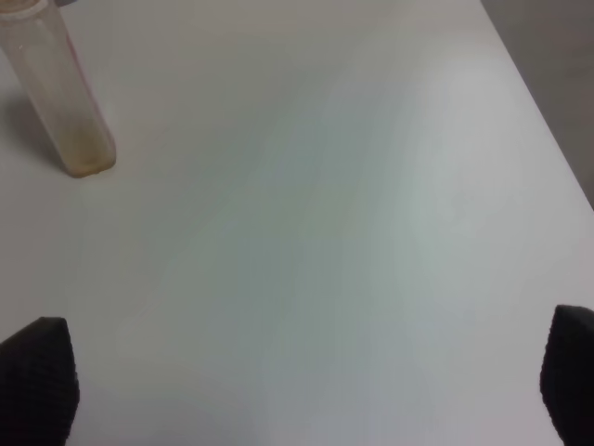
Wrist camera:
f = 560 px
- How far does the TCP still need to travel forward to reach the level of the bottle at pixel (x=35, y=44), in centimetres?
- 28.3 cm
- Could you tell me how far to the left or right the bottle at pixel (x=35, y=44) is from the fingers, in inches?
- left: 6.3 in
